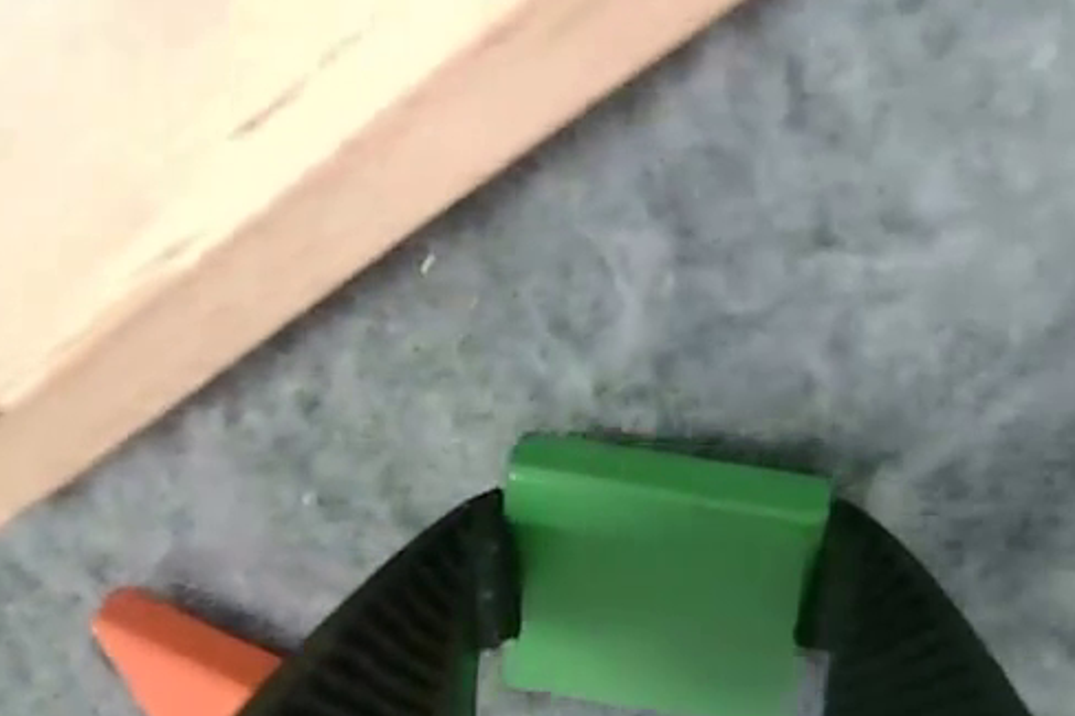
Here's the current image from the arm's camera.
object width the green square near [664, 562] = 33 mm
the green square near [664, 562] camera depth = 114 mm
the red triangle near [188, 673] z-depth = 132 mm
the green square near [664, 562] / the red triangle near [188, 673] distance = 69 mm
